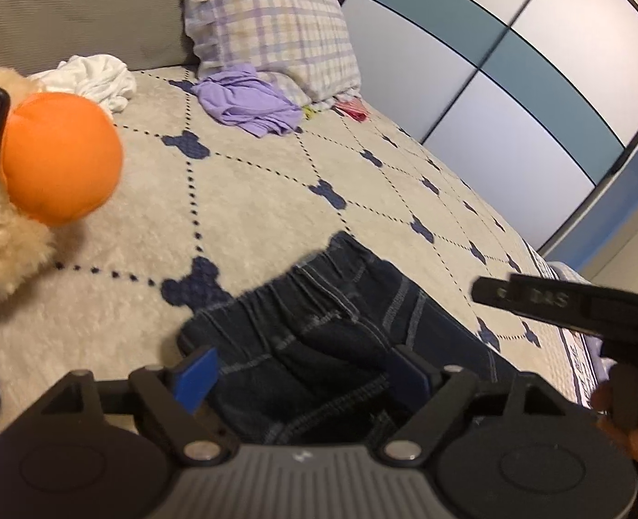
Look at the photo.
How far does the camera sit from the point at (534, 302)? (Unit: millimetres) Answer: Estimated at 134 millimetres.
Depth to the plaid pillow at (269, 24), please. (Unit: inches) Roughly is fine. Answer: It's 20 inches away.
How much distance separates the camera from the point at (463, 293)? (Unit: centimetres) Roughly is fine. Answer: The point at (463, 293) sits about 49 centimetres away.
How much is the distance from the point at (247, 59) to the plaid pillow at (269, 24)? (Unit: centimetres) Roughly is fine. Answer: That's roughly 8 centimetres.
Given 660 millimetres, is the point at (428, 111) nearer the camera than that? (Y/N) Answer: N.
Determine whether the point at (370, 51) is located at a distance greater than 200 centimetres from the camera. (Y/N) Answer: N.
